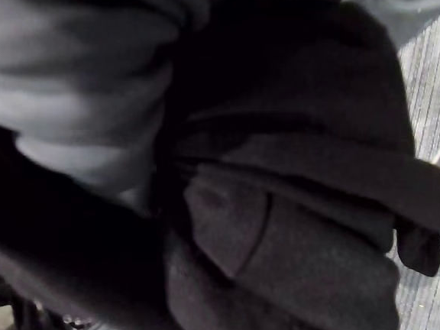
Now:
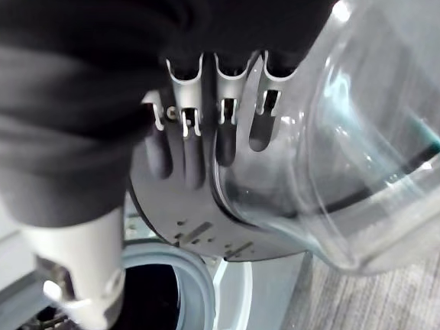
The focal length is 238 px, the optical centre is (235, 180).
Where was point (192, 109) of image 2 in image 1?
moved
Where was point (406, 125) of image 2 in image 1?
moved
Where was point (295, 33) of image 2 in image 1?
on the gripper
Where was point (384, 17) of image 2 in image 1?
moved
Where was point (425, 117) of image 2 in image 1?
moved
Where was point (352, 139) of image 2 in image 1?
moved
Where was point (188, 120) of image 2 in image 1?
moved
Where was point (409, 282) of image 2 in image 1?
moved
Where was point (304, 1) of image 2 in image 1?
on the gripper
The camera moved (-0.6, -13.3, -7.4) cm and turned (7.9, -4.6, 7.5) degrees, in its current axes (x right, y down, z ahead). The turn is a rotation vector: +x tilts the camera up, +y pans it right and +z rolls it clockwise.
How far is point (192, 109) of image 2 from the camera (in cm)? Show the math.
Match in image 1: it moved, so can't triangulate
Depth ≈ 13.6 cm
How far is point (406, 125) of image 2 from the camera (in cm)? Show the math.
Match in image 1: it moved, so can't triangulate
Depth ≈ 5.0 cm
